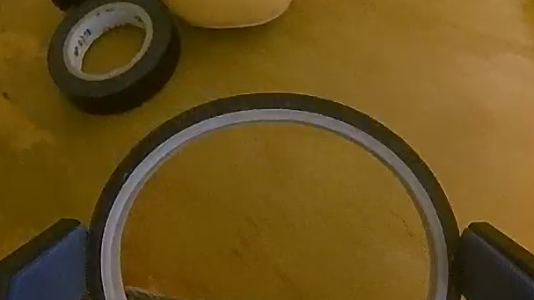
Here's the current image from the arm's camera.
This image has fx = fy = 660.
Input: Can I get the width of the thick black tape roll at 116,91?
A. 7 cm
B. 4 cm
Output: A.
